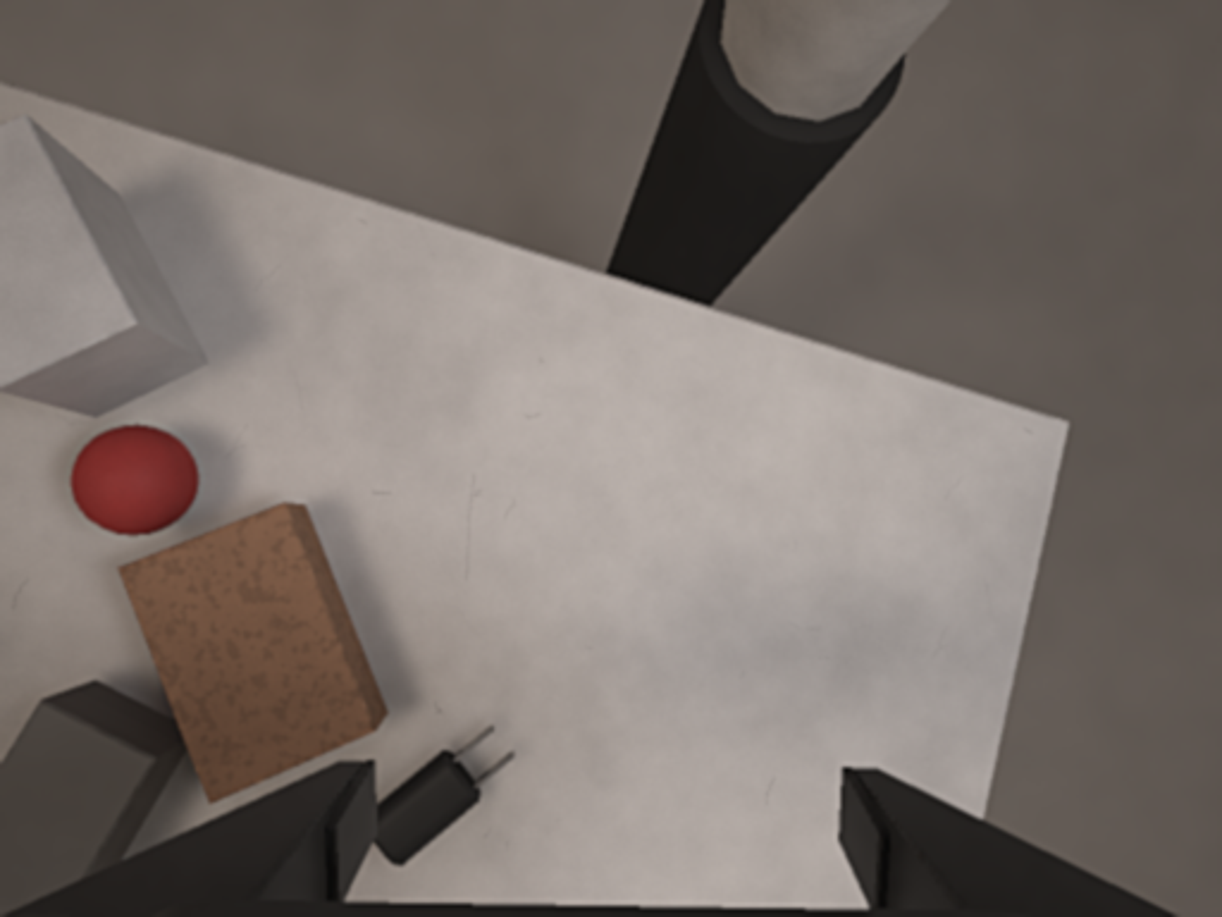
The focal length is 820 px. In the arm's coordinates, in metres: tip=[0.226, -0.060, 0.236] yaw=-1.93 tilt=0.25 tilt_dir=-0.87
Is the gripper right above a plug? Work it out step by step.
Plug: pixel (430, 803)
Where the gripper would land: (559, 664)
Offset right in the picture: about -0.048 m
Offset up in the picture: about -0.047 m
Picture right, in the arm's axes = (cos(yaw), sin(yaw)) = (cos(-1.93), sin(-1.93)) = (-0.352, -0.936)
Picture up, in the arm's axes = (-sin(yaw), cos(yaw)) = (0.936, -0.352)
Move = offset right * picture right + offset up * picture up = -0.048 * (-0.352, -0.936) + (-0.047) * (0.936, -0.352) = (-0.027, 0.061) m
Target = tip + move = (0.226, -0.060) + (-0.027, 0.061) = (0.199, 0.001) m
Length of the move = sqrt((-0.027)^2 + 0.061^2) = 0.067 m
Lined up (within 0.02 m)? 0.067 >= 0.02, so no
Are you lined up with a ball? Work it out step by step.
Ball: pixel (134, 481)
Where the gripper would land: (559, 664)
Offset right in the picture: about -0.146 m
Offset up in the picture: about 0.068 m
Picture right, in the arm's axes = (cos(yaw), sin(yaw)) = (cos(-1.93), sin(-1.93)) = (-0.352, -0.936)
Picture up, in the arm's axes = (-sin(yaw), cos(yaw)) = (0.936, -0.352)
Move = offset right * picture right + offset up * picture up = -0.146 * (-0.352, -0.936) + 0.068 * (0.936, -0.352) = (0.115, 0.113) m
Target = tip + move = (0.226, -0.060) + (0.115, 0.113) = (0.341, 0.053) m
Length of the move = sqrt(0.115^2 + 0.113^2) = 0.161 m
Lined up (within 0.02 m)? 0.161 >= 0.02, so no
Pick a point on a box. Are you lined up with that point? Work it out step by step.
Box: pixel (254, 648)
Where the gripper would land: (559, 664)
Offset right in the picture: about -0.108 m
Offset up in the picture: about 0.012 m
Picture right, in the arm's axes = (cos(yaw), sin(yaw)) = (cos(-1.93), sin(-1.93)) = (-0.352, -0.936)
Picture up, in the arm's axes = (-sin(yaw), cos(yaw)) = (0.936, -0.352)
Move = offset right * picture right + offset up * picture up = -0.108 * (-0.352, -0.936) + 0.012 * (0.936, -0.352) = (0.049, 0.097) m
Target = tip + move = (0.226, -0.060) + (0.049, 0.097) = (0.275, 0.037) m
Length of the move = sqrt(0.049^2 + 0.097^2) = 0.109 m
Lined up (within 0.02 m)? 0.109 >= 0.02, so no
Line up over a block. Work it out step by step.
Block: pixel (79, 786)
Where the gripper would land: (559, 664)
Offset right in the picture: about -0.158 m
Offset up in the picture: about -0.032 m
Picture right, in the arm's axes = (cos(yaw), sin(yaw)) = (cos(-1.93), sin(-1.93)) = (-0.352, -0.936)
Picture up, in the arm's axes = (-sin(yaw), cos(yaw)) = (0.936, -0.352)
Move = offset right * picture right + offset up * picture up = -0.158 * (-0.352, -0.936) + (-0.032) * (0.936, -0.352) = (0.026, 0.159) m
Target = tip + move = (0.226, -0.060) + (0.026, 0.159) = (0.252, 0.099) m
Length of the move = sqrt(0.026^2 + 0.159^2) = 0.161 m
Lined up already (within 0.02 m)? 0.161 >= 0.02, so no
